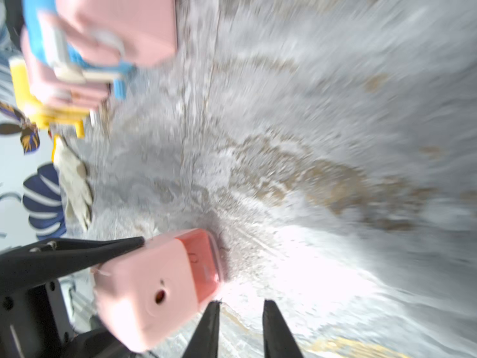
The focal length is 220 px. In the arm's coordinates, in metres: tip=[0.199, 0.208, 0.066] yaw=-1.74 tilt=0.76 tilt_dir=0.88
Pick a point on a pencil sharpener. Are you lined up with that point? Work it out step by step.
Pencil sharpener: at (147, 296)
Spot straight below the gripper: (304, 265)
Error right in the image ≈ -0.074 m
Error up in the image ≈ -0.018 m
Image right, in the arm's axes = (cos(yaw), sin(yaw)) = (cos(-1.74), sin(-1.74)) = (-0.168, -0.986)
Image up, in the arm's axes = (-sin(yaw), cos(yaw)) = (0.986, -0.168)
Move = error right * image right + error up * image up = -0.074 * (-0.168, -0.986) + (-0.018) * (0.986, -0.168) = (-0.005, 0.076) m
Target = tip + move = (0.199, 0.208) + (-0.005, 0.076) = (0.194, 0.284) m
Length of the move = sqrt((-0.005)^2 + 0.076^2) = 0.076 m
Lined up (within 0.02 m)? 0.076 >= 0.02, so no
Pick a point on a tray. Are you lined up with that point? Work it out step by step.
Tray: at (202, 261)
Spot straight below the gripper: (304, 265)
Error right in the image ≈ -0.078 m
Error up in the image ≈ -0.012 m
Image right, in the arm's axes = (cos(yaw), sin(yaw)) = (cos(-1.74), sin(-1.74)) = (-0.168, -0.986)
Image up, in the arm's axes = (-sin(yaw), cos(yaw)) = (0.986, -0.168)
Move = error right * image right + error up * image up = -0.078 * (-0.168, -0.986) + (-0.012) * (0.986, -0.168) = (0.001, 0.079) m
Target = tip + move = (0.199, 0.208) + (0.001, 0.079) = (0.200, 0.287) m
Length of the move = sqrt(0.001^2 + 0.079^2) = 0.079 m
Lined up (within 0.02 m)? 0.079 >= 0.02, so no
